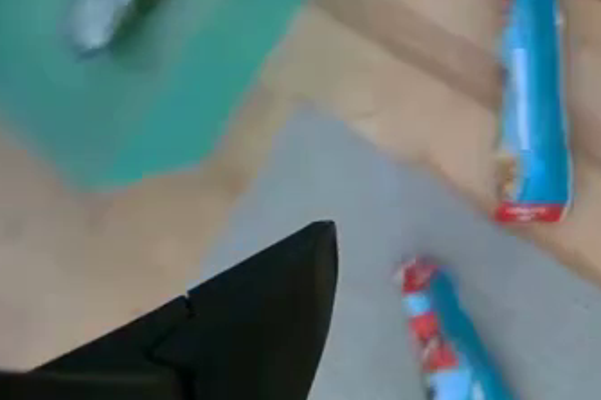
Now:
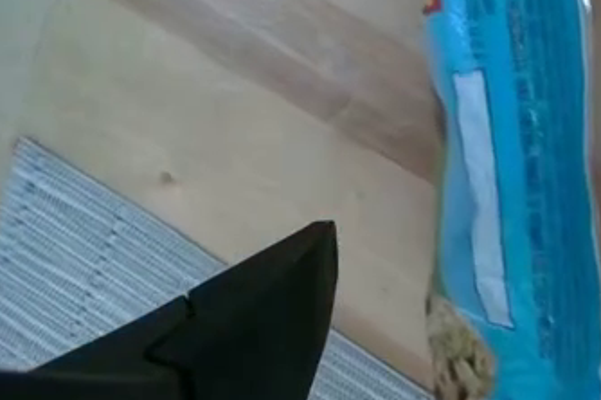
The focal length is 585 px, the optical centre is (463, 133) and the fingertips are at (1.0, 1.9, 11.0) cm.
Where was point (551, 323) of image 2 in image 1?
[548, 155]
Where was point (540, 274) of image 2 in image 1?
[544, 133]
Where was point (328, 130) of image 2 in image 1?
[449, 91]
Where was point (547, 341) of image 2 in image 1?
[546, 163]
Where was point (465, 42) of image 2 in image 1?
[517, 37]
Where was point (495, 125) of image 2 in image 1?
[528, 67]
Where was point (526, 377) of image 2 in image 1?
[536, 174]
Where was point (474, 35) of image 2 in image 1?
[521, 35]
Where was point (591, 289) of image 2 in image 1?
[564, 147]
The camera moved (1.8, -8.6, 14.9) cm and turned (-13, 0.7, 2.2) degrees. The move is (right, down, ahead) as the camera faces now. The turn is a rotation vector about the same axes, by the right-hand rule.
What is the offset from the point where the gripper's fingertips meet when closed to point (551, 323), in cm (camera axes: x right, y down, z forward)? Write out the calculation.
In image 1: (548, 155)
Lens distortion: small
With the camera's turn undone = (548, 155) rotated by (13, -0.7, -2.2) degrees = (540, 18)
Disparity in y = 18 - 323 = -305 px
Pixels from centre = 18 - 133 = -115 px
Depth = (focal length × move down - pixels from centre × move ahead) / disparity = (585 × (-8.6) - (-115) × 14.9) / (-305) = (-5031 - (-1713.5)) / (-305) = -3317.5 / (-305) = 10.9 cm
Right of the camera = (x - centre x) × depth / focal length = (551 - 463) × 10.9 / 585 = 1.6 cm
Down from the camera = (y - centre y) × depth / focal length = (323 - 133) × 10.9 / 585 = 3.5 cm
From the fingertips = (right, down, depth) - fingertips = (1.6, 3.5, 10.9) - (1.0, 1.9, 11.0) = (0.6, 1.6, -0.1) cm
Between the fingers? maybe
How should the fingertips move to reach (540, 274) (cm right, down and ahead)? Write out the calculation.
In image 1: (544, 133)
Lens distortion: small
With the camera's turn undone = (544, 133) rotated by (13, -0.7, -2.2) degrees = (536, -5)
Disparity in y = -5 - 274 = -279 px
Pixels from centre = -5 - 133 = -138 px
Depth = (focal length × move down - pixels from centre × move ahead) / disparity = (585 × (-8.6) - (-138) × 14.9) / (-279) = (-5031 - (-2056.2)) / (-279) = -2974.8 / (-279) = 10.7 cm
Right of the camera = (x - centre x) × depth / focal length = (540 - 463) × 10.7 / 585 = 1.4 cm
Down from the camera = (y - centre y) × depth / focal length = (274 - 133) × 10.7 / 585 = 2.6 cm
From the fingertips = (right, down, depth) - fingertips = (1.4, 2.6, 10.7) - (1.0, 1.9, 11.0) = (0.4, 0.7, -0.3) cm
Between the fingers? yes
